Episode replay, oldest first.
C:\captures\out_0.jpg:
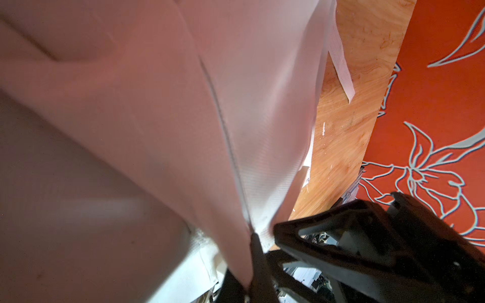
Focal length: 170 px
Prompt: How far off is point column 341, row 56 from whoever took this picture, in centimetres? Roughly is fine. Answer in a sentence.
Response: It's 27 centimetres away.

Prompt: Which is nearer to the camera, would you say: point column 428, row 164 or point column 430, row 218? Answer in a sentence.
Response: Point column 430, row 218 is nearer the lens.

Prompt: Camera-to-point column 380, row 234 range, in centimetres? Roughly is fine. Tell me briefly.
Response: 12 centimetres.

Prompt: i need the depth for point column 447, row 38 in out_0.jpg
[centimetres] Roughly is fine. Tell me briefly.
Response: Maybe 46 centimetres.

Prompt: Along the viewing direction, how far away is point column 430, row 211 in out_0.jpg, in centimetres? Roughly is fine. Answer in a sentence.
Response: That's 11 centimetres.

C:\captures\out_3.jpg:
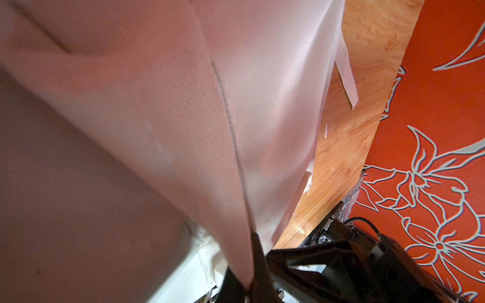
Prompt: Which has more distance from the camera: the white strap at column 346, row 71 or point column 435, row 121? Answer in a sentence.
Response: I'd go with point column 435, row 121.

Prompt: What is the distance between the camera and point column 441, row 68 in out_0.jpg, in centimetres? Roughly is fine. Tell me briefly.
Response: Maybe 48 centimetres.

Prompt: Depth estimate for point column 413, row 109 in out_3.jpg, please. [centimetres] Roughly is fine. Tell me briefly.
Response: About 55 centimetres.

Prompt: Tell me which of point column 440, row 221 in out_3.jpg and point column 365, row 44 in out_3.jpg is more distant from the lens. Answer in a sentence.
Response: Point column 440, row 221 in out_3.jpg is further away.

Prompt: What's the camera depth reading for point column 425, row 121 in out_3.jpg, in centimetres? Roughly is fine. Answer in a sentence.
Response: Its depth is about 53 centimetres.

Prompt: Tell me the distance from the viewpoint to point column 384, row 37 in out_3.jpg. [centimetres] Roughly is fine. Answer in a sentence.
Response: I'd say 33 centimetres.

